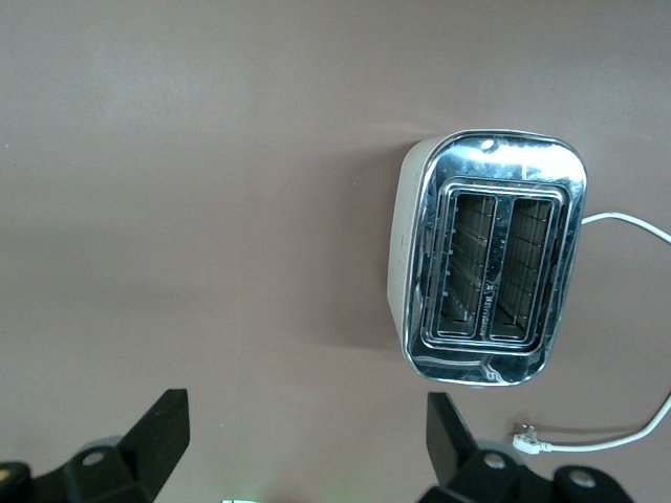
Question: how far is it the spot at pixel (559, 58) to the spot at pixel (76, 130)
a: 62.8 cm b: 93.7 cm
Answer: a

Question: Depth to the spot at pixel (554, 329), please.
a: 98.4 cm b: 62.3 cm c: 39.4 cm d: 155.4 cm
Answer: c

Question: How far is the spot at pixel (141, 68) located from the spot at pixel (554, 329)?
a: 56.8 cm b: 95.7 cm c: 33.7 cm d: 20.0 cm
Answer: a

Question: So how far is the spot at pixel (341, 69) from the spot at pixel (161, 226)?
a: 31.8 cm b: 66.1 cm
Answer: a

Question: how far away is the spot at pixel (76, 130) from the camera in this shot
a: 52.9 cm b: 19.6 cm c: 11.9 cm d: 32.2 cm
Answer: a

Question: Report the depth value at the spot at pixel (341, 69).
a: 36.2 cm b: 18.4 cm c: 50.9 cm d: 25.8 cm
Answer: c

